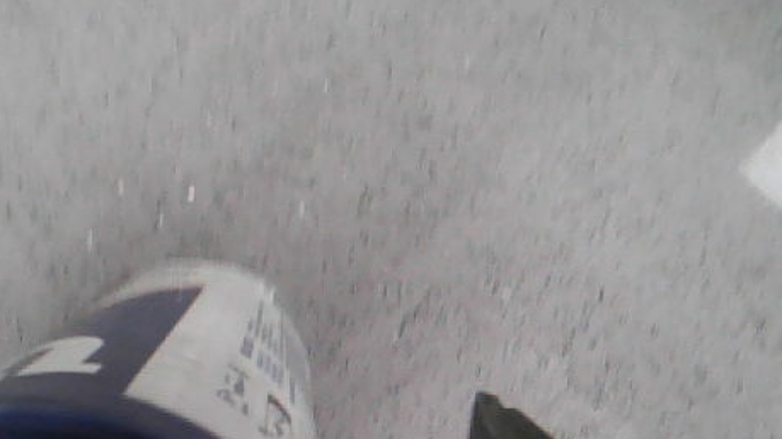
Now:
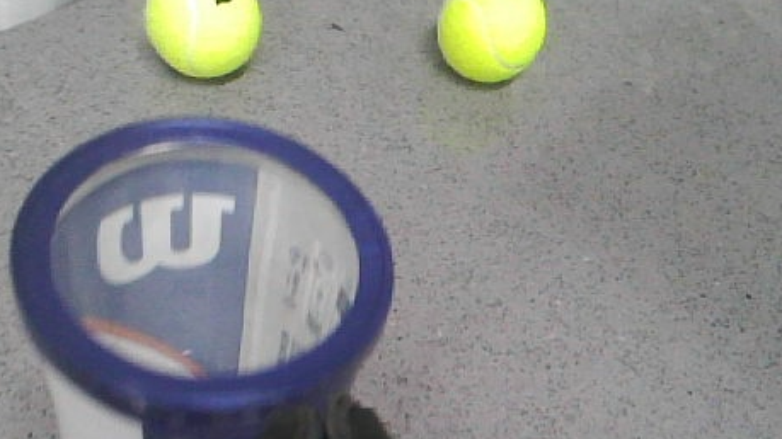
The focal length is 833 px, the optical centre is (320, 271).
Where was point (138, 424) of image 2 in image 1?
moved
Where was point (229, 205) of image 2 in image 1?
moved
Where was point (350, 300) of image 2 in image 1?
moved
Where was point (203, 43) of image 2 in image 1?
out of view
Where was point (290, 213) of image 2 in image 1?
moved
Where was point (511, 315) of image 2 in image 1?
[550, 39]
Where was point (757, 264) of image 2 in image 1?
out of view
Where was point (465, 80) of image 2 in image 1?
out of view
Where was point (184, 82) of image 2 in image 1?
out of view
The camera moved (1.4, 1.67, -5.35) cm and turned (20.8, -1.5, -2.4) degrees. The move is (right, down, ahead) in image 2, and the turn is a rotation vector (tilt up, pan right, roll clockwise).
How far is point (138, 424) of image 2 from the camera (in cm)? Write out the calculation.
Match in image 1: it moved, so can't triangulate
Depth ≈ 15.6 cm
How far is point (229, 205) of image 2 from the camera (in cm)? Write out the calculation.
Match in image 1: it moved, so can't triangulate
Depth ≈ 21.2 cm
